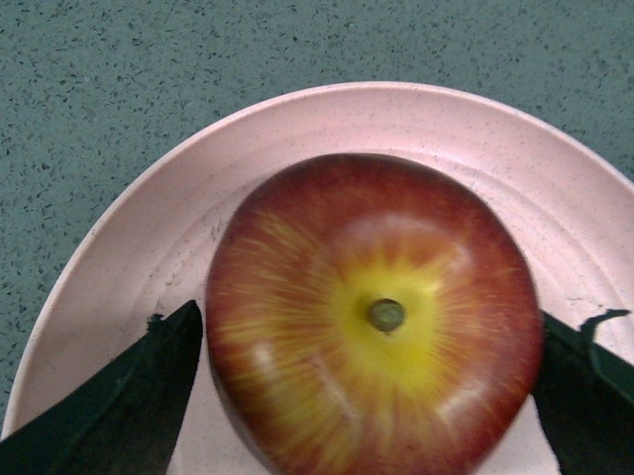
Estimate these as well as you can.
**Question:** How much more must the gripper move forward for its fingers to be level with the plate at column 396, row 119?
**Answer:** Around 6.5 cm forward.

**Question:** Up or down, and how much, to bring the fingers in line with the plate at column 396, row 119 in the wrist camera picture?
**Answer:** That's 3.5 cm up, gripper frame.

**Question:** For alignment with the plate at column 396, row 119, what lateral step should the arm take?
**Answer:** 1.8 cm right, roughly.

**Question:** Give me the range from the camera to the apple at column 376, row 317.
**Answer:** Somewhere near 6.9 cm.

